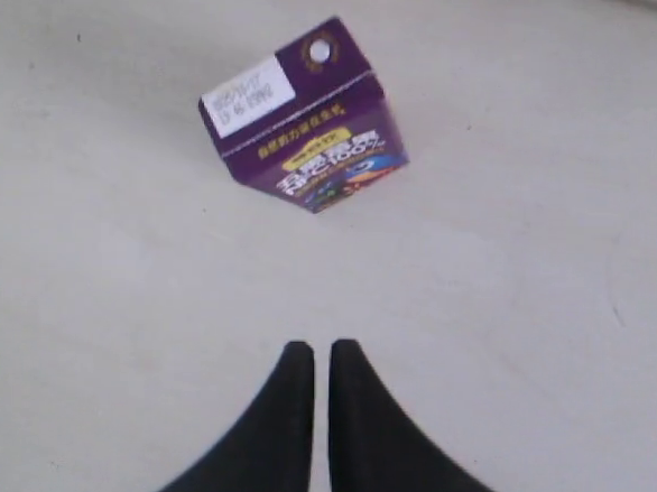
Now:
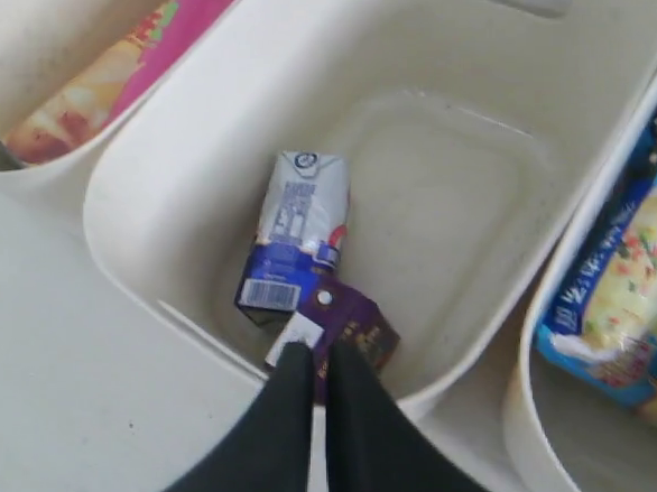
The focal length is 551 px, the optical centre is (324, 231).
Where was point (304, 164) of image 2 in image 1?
out of view
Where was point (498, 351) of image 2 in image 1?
out of view
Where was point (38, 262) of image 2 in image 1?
out of view
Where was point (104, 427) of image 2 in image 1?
[49, 42]
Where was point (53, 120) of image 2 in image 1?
out of view
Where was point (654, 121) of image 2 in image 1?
out of view
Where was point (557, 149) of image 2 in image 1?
out of view
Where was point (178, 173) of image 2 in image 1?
out of view
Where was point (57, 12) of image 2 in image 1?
out of view
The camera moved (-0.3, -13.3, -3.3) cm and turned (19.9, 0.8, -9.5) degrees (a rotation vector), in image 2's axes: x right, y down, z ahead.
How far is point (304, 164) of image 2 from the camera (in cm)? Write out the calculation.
In image 1: out of view, so can't triangulate
Depth ≈ 32.3 cm
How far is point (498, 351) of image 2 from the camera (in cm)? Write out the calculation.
In image 1: out of view, so can't triangulate
Depth ≈ 31.0 cm
